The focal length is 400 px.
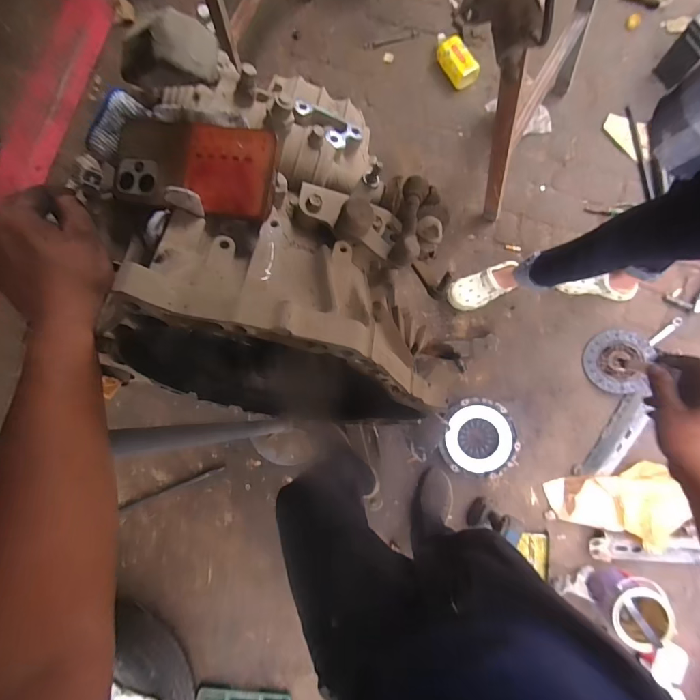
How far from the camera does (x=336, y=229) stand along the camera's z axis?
380mm

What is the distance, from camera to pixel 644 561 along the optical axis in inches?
47.24

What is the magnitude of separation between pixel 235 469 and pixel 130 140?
1.22m

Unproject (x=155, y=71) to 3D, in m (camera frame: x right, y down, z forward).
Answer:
(-0.146, -0.209, 0.296)

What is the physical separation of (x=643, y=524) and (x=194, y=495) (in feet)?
4.79

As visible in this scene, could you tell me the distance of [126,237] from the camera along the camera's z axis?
0.39 metres

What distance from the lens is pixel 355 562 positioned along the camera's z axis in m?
0.64

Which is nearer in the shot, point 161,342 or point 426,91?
point 161,342

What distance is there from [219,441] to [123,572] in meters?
0.54

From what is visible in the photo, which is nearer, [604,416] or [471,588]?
[471,588]

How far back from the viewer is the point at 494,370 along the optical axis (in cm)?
131.9

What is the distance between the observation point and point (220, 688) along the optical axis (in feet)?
4.23

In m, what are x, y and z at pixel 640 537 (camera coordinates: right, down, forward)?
(0.876, 0.567, 1.193)

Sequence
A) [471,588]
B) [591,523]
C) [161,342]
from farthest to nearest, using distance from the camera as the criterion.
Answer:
[591,523], [471,588], [161,342]

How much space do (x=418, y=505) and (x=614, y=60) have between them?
160.9 centimetres

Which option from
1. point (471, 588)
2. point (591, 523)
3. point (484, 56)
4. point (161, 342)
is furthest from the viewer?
point (484, 56)

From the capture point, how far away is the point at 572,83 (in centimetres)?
132.3

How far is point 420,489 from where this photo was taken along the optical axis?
1271 millimetres

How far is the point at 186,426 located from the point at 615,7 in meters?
2.03

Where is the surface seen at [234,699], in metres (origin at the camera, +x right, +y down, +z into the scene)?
(-0.370, 1.119, 1.266)

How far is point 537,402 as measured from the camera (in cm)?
130.3

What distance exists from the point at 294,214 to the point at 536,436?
1.19 metres

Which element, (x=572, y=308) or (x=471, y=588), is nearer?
(x=471, y=588)
